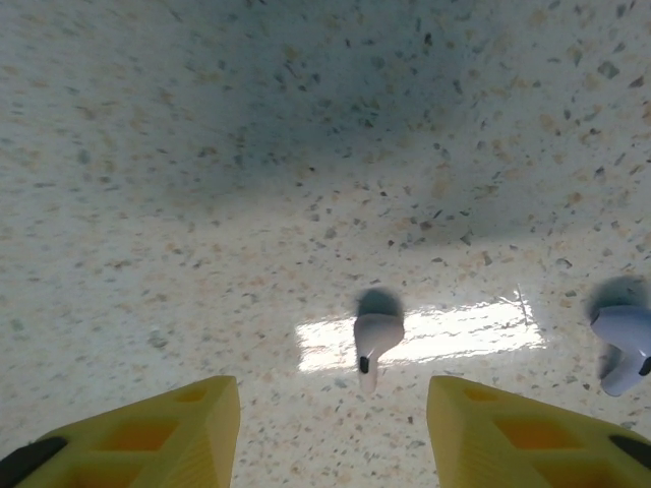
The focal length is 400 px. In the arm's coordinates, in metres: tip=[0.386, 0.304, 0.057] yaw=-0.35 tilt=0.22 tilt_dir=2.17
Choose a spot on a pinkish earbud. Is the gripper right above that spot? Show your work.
Pinkish earbud: at (374, 342)
Spot straight below the gripper: (354, 309)
Error right in the picture ≈ 0.008 m
Error up in the picture ≈ -0.004 m
Picture right, in the arm's axes = (cos(yaw), sin(yaw)) = (cos(-0.35), sin(-0.35)) = (0.939, -0.343)
Picture up, in the arm's axes = (-sin(yaw), cos(yaw)) = (0.343, 0.939)
Move = error right × picture right + error up × picture up = 0.008 × (0.939, -0.343) + (-0.004) × (0.343, 0.939) = (0.006, -0.007) m
Target = tip + move = (0.386, 0.304) + (0.006, -0.007) = (0.392, 0.297) m
Length of the move = √(0.006² + (-0.007)²) = 0.009 m
Lined up (within 0.02 m)? 0.009 < 0.02, so yes
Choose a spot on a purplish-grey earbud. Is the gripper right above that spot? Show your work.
Purplish-grey earbud: at (622, 349)
Spot straight below the gripper: (354, 309)
Error right in the picture ≈ 0.079 m
Error up in the picture ≈ -0.002 m
Picture right, in the arm's axes = (cos(yaw), sin(yaw)) = (cos(-0.35), sin(-0.35)) = (0.939, -0.343)
Picture up, in the arm's axes = (-sin(yaw), cos(yaw)) = (0.343, 0.939)
Move = error right × picture right + error up × picture up = 0.079 × (0.939, -0.343) + (-0.002) × (0.343, 0.939) = (0.073, -0.029) m
Target = tip + move = (0.386, 0.304) + (0.073, -0.029) = (0.459, 0.275) m
Length of the move = √(0.073² + (-0.029)²) = 0.079 m
Lined up (within 0.02 m)? 0.079 ≥ 0.02, so no
